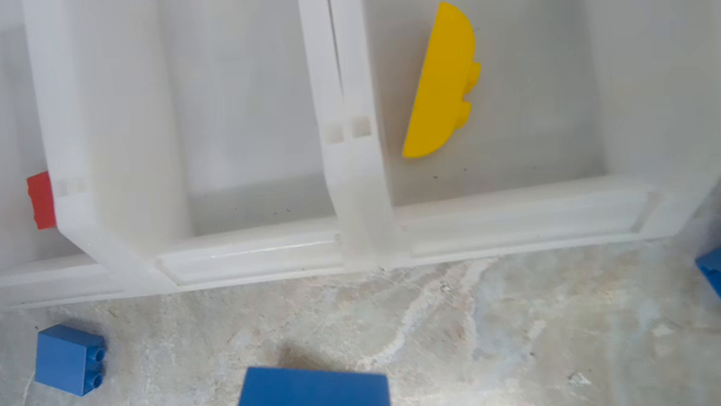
| the small blue studded plastic brick at column 70, row 351 - width (mm) | 44 |
| the curved yellow lego at column 440, row 112 physical width (mm) | 22 |
| the curved yellow lego at column 440, row 112 distance from lens (mm) | 177 |
| estimated depth of the small blue studded plastic brick at column 70, row 351 (mm) | 256 |
